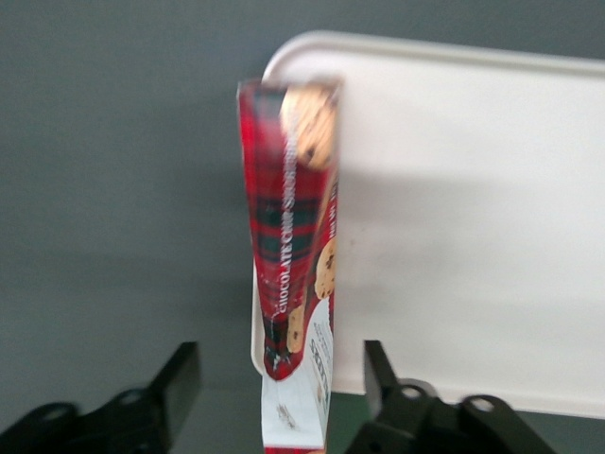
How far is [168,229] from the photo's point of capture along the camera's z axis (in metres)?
0.247

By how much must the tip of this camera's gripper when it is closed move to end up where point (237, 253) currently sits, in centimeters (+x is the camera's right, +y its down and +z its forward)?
(-3.4, -3.8, 8.9)

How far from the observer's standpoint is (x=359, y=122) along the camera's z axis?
0.210 meters

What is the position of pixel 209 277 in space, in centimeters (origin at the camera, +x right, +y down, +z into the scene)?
(-6.8, 3.2, 26.0)

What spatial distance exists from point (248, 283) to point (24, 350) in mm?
195

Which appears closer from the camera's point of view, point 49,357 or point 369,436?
point 369,436

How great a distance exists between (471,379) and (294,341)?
0.579ft

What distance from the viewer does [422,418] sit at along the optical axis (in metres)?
0.098

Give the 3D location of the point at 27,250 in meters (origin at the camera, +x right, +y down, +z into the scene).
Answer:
(-0.195, 0.013, 0.256)

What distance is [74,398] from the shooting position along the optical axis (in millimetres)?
309

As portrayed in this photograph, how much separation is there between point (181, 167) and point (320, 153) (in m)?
0.118

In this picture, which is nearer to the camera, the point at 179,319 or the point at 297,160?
the point at 297,160

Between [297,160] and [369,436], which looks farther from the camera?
[297,160]

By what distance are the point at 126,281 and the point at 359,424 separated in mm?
217

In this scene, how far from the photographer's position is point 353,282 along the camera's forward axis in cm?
25.5

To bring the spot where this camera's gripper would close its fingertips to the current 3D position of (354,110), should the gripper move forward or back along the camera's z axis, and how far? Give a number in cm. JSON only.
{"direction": "forward", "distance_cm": 4.4}

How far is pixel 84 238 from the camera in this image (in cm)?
25.2

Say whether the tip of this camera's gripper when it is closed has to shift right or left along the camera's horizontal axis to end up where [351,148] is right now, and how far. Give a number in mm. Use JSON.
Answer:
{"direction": "right", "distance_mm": 39}

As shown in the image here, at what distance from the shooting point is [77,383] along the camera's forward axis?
0.301 meters

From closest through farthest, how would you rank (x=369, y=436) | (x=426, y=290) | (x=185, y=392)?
(x=369, y=436), (x=185, y=392), (x=426, y=290)

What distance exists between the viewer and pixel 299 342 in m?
0.191

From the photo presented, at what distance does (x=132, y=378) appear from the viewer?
0.297 m

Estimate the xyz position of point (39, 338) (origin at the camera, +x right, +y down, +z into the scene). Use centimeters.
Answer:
(-20.8, 8.3, 28.6)

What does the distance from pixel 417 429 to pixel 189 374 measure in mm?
86

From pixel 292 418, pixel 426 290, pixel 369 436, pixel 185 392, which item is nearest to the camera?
pixel 369 436

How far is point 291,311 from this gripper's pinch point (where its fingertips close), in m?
0.022

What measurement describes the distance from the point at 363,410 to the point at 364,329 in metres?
0.079
